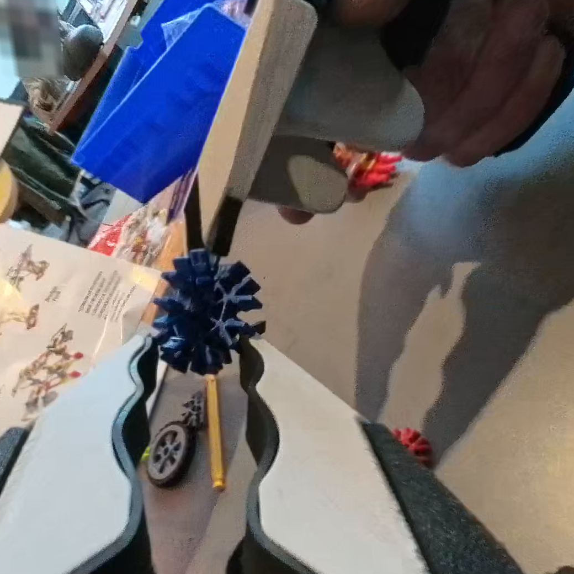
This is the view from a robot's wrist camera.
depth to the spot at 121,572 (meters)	0.058
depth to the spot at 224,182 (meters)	0.128
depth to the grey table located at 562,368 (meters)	0.171
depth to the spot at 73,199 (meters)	3.654
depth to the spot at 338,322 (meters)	0.251
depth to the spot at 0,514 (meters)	0.060
